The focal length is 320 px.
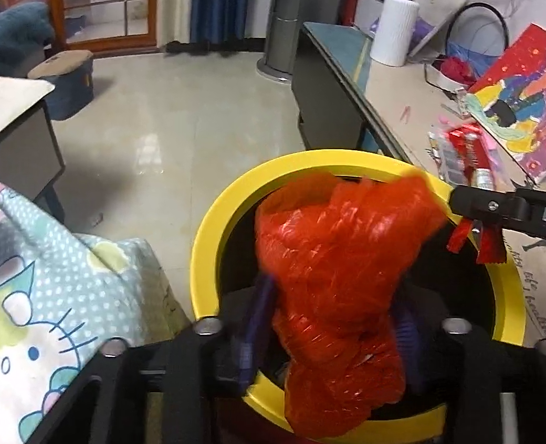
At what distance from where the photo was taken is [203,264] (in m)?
0.223

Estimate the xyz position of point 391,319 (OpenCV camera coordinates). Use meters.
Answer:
(0.037, 0.032, 0.096)

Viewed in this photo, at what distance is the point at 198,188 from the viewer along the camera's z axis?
1.008 meters

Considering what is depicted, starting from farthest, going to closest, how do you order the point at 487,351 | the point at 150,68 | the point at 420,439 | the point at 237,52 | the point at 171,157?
the point at 237,52 → the point at 150,68 → the point at 171,157 → the point at 420,439 → the point at 487,351

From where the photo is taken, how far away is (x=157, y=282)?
0.634ft

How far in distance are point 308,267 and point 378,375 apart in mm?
45

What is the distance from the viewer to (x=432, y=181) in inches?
11.73

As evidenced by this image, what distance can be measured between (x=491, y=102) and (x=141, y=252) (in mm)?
724

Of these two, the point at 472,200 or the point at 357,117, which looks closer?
the point at 472,200

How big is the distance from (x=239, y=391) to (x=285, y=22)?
1668 mm

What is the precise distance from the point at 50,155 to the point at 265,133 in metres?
0.808

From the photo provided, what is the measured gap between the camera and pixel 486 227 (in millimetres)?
159

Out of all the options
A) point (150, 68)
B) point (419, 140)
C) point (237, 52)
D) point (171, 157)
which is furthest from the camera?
point (237, 52)

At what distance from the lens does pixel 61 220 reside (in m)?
0.846

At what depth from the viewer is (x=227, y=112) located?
1.324m

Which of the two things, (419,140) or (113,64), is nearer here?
(419,140)

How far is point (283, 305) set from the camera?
107mm

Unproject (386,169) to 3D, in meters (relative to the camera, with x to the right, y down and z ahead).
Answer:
(0.113, -0.052, 0.309)

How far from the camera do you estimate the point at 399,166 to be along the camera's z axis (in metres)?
0.308

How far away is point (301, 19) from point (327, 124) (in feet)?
3.005

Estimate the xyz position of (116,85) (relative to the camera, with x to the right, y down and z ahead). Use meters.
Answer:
(-0.855, -0.678, 1.454)

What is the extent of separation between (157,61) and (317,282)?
6.496ft
